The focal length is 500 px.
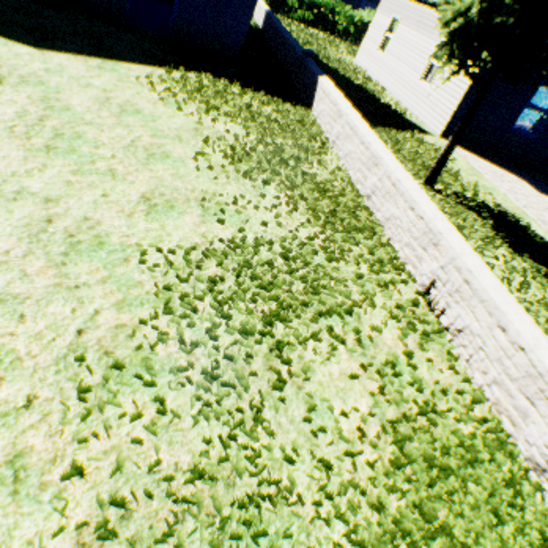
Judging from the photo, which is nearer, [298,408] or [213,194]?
[298,408]

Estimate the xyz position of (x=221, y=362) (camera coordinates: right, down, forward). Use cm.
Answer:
(-45, 72, 417)

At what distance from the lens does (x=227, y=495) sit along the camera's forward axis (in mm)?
3255

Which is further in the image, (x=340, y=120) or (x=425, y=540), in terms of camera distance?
(x=340, y=120)

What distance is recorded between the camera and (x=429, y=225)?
6.72 meters

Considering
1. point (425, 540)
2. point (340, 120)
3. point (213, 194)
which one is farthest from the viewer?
point (340, 120)

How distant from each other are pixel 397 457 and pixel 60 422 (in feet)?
8.24

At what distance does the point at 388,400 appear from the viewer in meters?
4.58

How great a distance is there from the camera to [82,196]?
5.36 m

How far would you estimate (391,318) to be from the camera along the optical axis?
19.0ft

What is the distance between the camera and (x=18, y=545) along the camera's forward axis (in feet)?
8.38

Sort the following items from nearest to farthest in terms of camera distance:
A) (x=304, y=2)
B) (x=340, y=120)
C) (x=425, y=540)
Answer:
(x=425, y=540)
(x=340, y=120)
(x=304, y=2)

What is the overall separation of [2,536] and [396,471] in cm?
265

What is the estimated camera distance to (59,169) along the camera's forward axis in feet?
18.4

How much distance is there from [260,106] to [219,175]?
14.6 feet

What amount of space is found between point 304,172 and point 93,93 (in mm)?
3710

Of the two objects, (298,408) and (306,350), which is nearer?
(298,408)

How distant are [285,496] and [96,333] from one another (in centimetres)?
183

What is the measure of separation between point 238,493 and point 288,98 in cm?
1107

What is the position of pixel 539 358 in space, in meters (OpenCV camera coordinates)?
(2.35, 0.73, 4.69)

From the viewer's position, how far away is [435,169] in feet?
34.6

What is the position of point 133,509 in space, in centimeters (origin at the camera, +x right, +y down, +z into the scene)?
(-81, 133, 291)

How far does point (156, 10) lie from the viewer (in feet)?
52.8
